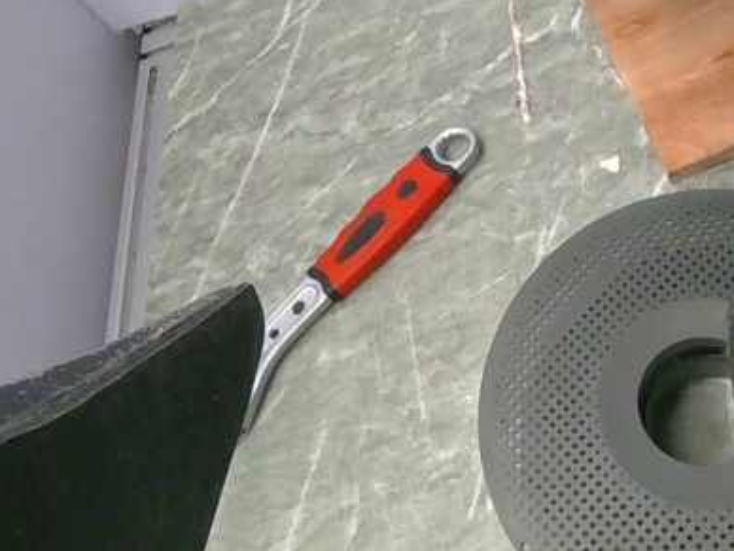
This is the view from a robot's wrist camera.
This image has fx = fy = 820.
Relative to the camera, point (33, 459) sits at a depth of nine centimetres.
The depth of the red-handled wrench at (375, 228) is fifty-one centimetres.
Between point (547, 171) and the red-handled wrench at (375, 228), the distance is eleven centimetres.
